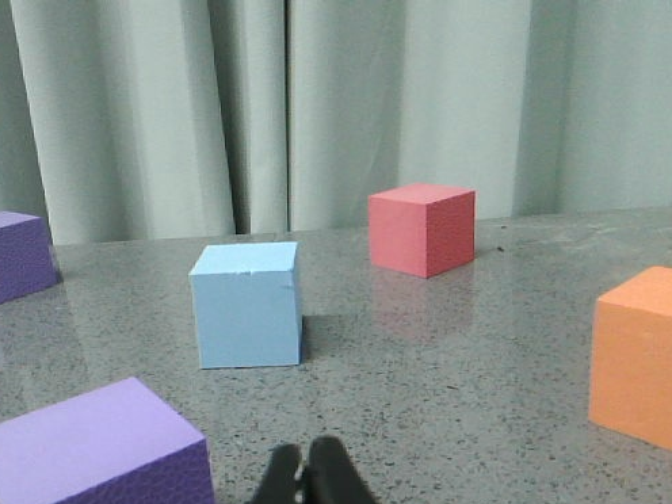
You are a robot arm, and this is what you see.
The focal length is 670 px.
Prompt: Which side of the orange cube near column 665, row 328, left or right in the camera view, faces away from the purple cube near column 96, row 487?
Response: right

Prompt: Suppose the robot spins its wrist half a turn around the camera's viewing axis. Would the purple cube near column 96, row 487 then appear right or left of the orange cube near column 665, row 328?
Response: right

Prompt: Sweeping your gaze up the frame from its lower edge, which would you notice first, the purple cube near column 96, row 487 or the orange cube near column 665, row 328?
Response: the purple cube

